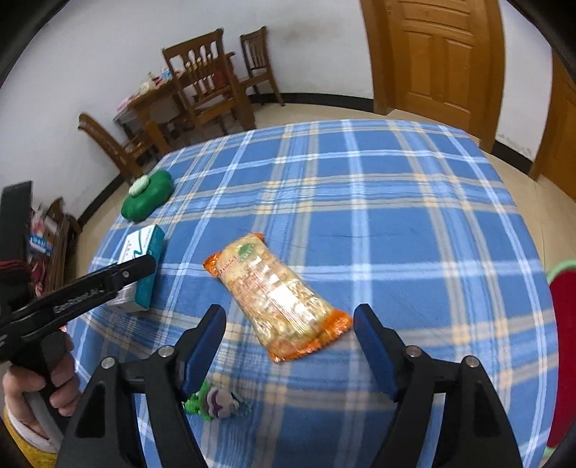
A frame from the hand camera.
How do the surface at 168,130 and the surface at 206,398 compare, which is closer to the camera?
The surface at 206,398.
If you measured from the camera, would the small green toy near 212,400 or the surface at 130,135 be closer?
The small green toy near 212,400.
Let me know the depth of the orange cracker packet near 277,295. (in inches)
5.1in.
